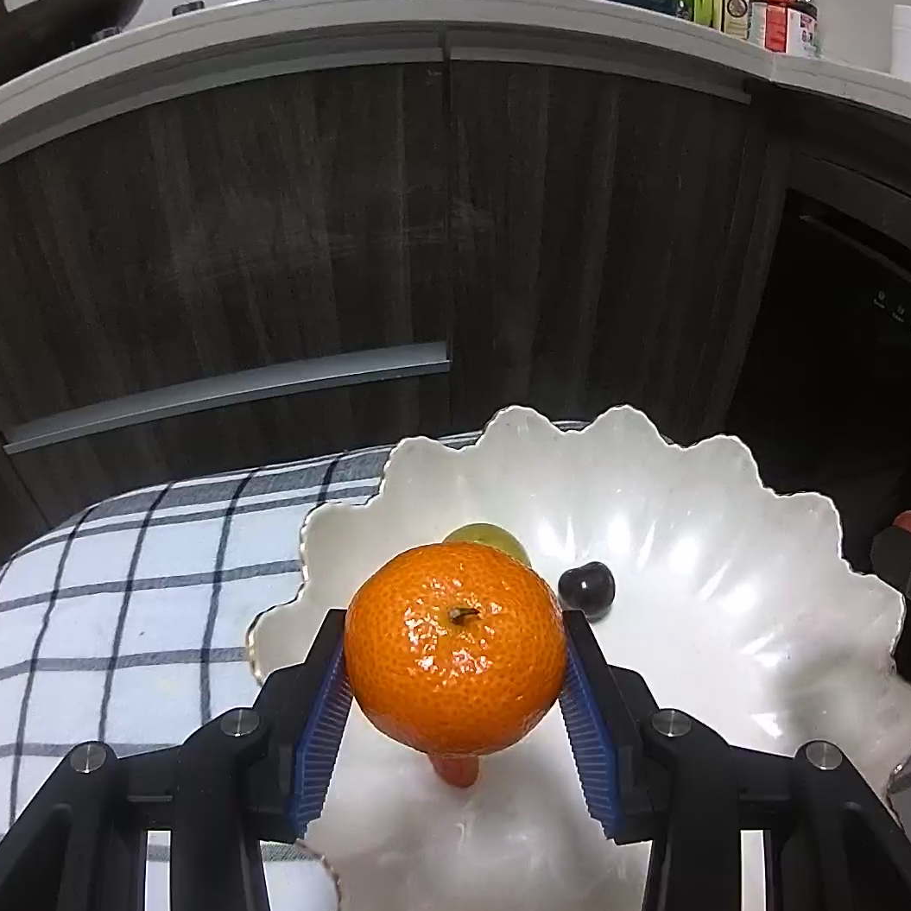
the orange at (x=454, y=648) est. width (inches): 1.7
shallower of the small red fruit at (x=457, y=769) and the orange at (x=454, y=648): orange
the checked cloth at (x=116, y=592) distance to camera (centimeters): 27.3
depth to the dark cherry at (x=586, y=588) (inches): 9.8
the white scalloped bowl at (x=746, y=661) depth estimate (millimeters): 233
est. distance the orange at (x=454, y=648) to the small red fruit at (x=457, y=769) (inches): 5.3
